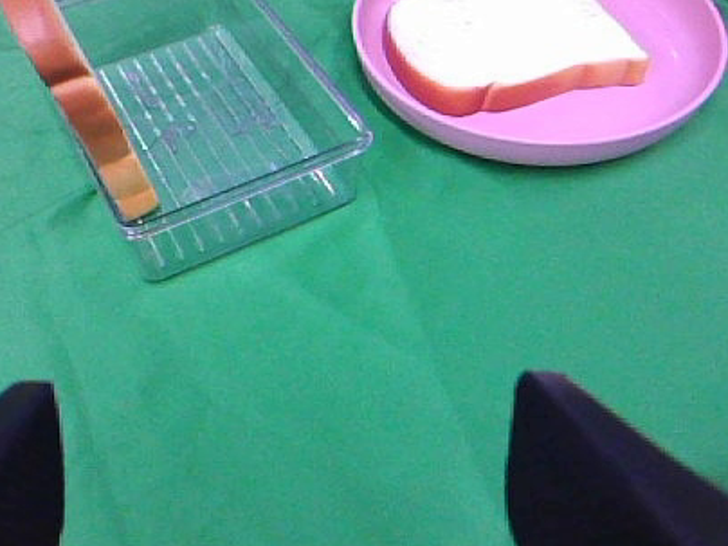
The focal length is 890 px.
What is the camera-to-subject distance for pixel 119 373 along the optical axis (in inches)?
16.01

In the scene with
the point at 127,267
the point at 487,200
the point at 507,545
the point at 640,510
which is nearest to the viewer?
the point at 640,510

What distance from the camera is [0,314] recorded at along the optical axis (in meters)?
0.424

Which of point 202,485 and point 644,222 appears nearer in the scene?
point 202,485

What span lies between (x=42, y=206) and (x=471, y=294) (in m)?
0.231

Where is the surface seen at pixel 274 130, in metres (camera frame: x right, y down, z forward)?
(-0.051, -0.081, 0.501)

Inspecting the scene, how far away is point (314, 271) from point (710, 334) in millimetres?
186

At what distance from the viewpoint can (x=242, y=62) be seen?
53.4 cm

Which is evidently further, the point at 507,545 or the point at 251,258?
the point at 251,258

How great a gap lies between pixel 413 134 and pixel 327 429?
0.620 feet

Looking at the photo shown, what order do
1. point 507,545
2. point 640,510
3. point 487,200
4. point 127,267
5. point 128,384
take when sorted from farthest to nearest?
point 487,200
point 127,267
point 128,384
point 507,545
point 640,510

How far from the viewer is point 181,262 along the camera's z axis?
439 mm

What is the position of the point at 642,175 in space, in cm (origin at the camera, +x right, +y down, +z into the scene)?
(14.8, -5.3, 49.0)

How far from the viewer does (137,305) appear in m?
0.430

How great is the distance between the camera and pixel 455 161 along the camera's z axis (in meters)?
0.493

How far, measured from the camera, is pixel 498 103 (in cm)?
50.4

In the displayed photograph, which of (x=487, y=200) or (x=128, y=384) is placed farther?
(x=487, y=200)

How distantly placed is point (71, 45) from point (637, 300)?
28.8 centimetres

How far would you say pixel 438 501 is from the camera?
378mm

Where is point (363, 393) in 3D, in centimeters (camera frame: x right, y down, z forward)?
(-0.1, 5.4, 40.6)

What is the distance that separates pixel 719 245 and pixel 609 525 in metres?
0.400

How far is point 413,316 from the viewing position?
431 millimetres
